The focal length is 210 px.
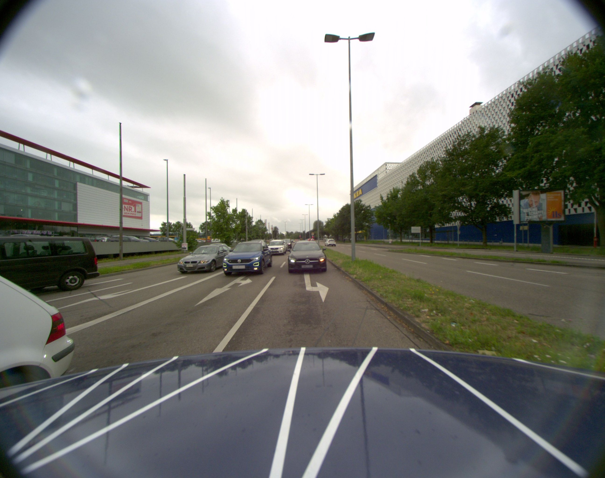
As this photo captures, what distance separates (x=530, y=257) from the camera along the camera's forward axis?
15.7 m

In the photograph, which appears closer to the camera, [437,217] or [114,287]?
[114,287]

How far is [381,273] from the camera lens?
8440 mm

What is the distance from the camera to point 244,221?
58.9 meters

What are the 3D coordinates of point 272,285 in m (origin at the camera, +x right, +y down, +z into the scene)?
(-1.17, 1.64, 7.95)

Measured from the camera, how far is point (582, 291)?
6104 mm

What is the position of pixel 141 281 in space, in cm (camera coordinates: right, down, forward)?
(-759, 186, 994)

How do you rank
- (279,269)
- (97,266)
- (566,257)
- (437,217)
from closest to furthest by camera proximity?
(97,266), (279,269), (566,257), (437,217)

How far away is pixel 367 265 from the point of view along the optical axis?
420 inches

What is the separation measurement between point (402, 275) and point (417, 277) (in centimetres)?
55

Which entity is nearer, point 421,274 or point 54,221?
point 421,274

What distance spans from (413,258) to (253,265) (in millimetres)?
13041

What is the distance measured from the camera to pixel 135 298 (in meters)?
6.69

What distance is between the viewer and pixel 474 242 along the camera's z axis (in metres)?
39.1

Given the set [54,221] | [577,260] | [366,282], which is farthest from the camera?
[54,221]

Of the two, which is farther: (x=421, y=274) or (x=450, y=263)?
(x=450, y=263)

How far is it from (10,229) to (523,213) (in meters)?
93.9

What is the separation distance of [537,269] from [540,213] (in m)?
11.0

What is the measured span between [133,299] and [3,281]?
3366 mm

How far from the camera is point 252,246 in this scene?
10826 mm

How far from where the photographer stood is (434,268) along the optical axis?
10.9m

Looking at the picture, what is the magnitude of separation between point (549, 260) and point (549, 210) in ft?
23.1

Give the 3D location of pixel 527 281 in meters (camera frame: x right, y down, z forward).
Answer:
(8.02, 1.43, 7.62)
